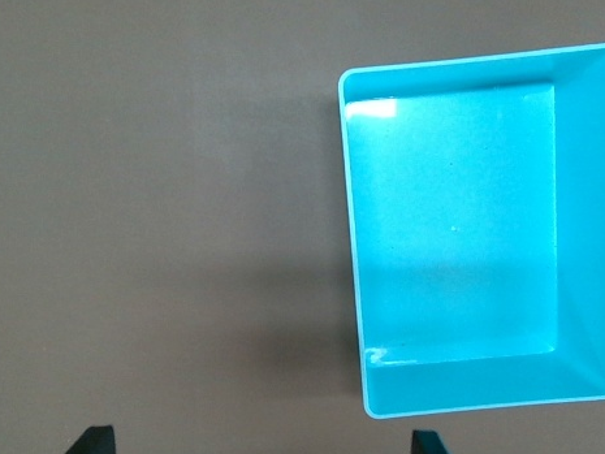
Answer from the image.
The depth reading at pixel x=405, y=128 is 54.2 cm.
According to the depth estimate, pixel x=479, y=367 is 54.0 cm from the camera.
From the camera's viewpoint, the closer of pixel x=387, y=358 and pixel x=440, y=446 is pixel x=440, y=446.
